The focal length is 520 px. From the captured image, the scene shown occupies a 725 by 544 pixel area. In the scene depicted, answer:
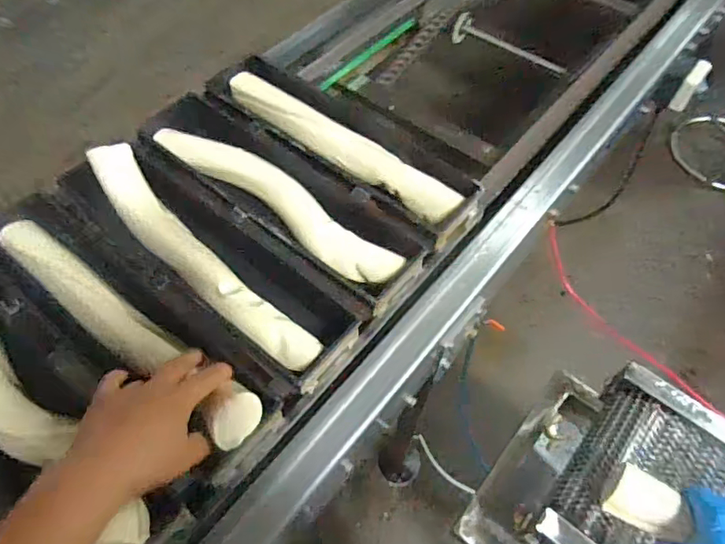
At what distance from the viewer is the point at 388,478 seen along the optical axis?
4.128 ft

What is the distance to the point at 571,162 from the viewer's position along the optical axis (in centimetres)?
70.4

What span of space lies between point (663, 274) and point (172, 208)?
1.544m

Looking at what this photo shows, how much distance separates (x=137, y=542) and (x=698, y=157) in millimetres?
2025

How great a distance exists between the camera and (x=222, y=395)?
440mm

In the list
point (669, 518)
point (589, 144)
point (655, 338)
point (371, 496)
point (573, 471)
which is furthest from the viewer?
point (655, 338)

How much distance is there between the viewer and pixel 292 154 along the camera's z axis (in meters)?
0.629

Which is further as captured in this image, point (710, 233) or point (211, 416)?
point (710, 233)

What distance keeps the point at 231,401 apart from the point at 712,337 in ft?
5.330

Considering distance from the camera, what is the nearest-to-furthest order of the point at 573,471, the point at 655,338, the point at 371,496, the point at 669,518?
the point at 669,518 → the point at 573,471 → the point at 371,496 → the point at 655,338

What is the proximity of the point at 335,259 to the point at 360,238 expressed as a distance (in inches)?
1.42

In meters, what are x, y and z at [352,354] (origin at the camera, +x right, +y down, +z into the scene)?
(-0.011, 0.084, 0.522)

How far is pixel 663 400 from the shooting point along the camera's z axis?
0.566m

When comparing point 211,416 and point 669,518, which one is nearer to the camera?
point 211,416

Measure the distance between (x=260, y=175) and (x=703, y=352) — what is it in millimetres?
1536

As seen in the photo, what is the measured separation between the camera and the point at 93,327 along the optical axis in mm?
514

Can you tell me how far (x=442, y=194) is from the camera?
605 mm

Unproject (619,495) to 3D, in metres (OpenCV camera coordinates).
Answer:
(0.241, 0.211, 0.487)

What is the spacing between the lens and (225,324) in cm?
51.9

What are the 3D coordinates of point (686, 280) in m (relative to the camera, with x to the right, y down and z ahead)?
(1.005, 0.027, 1.622)

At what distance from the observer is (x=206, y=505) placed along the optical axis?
0.431 m

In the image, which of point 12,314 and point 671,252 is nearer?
point 12,314

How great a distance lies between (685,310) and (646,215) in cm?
33.1
